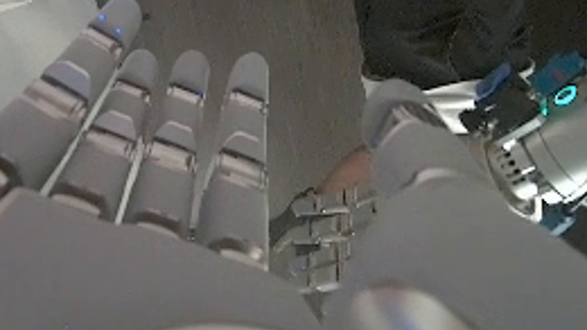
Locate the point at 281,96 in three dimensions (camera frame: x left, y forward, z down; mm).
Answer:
(55, 1824, -232)

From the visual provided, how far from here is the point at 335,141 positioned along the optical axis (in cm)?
185.7

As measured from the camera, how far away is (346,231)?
440mm

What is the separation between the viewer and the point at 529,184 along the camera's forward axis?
0.35 m

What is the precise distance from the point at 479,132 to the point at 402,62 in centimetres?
60.1

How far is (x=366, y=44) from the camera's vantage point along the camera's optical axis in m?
0.96

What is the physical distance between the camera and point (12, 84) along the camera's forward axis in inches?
23.73

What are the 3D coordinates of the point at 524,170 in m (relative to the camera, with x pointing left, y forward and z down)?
(-0.135, 0.344, 0.001)

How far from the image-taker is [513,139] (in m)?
0.34

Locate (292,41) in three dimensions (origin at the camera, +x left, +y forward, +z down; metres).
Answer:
(0.013, 1.747, -0.396)

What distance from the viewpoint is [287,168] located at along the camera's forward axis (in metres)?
1.93

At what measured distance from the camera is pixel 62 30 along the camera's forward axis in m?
0.72

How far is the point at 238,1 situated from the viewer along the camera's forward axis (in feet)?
5.64
